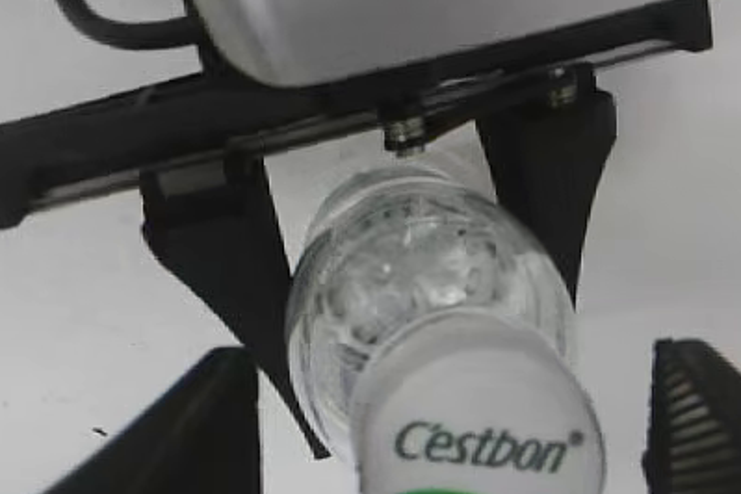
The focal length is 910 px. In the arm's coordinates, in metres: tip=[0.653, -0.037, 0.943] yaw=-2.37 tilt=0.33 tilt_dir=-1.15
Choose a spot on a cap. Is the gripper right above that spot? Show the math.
Cap: pixel (480, 459)
Where the gripper would land: (462, 411)
Offset right in the picture ≈ -0.001 m
Offset up in the picture ≈ 0.001 m
Picture right, in the arm's axes = (cos(yaw), sin(yaw)) = (cos(-2.37), sin(-2.37)) = (-0.717, -0.697)
Picture up, in the arm's axes = (-sin(yaw), cos(yaw)) = (0.697, -0.717)
Move = offset right · picture right + offset up · picture up = -0.001 · (-0.717, -0.697) + 0.001 · (0.697, -0.717) = (0.001, 0.000) m
New position = tip + move = (0.653, -0.037) + (0.001, 0.000) = (0.654, -0.037) m
Distance to move = √(0.001² + 0.000²) = 0.001 m
Lined up (within 0.02 m)? 0.001 < 0.02, so yes
